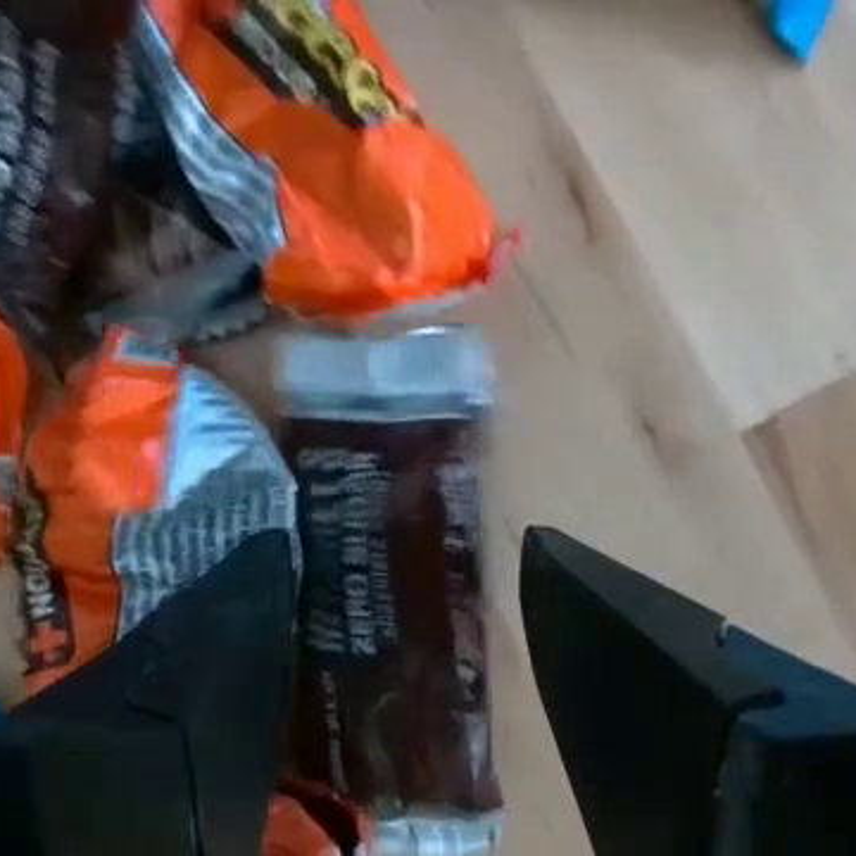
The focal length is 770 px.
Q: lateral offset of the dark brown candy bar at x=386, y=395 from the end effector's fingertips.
0.5 cm to the left, more or less.

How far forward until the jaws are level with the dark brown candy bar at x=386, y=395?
0.8 cm ahead.

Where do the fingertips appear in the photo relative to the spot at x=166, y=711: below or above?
In the photo, the fingertips are above the spot at x=166, y=711.

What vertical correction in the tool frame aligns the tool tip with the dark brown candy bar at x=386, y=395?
Offset is 2.2 cm up.

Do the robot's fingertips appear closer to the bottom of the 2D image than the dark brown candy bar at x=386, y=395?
Yes.

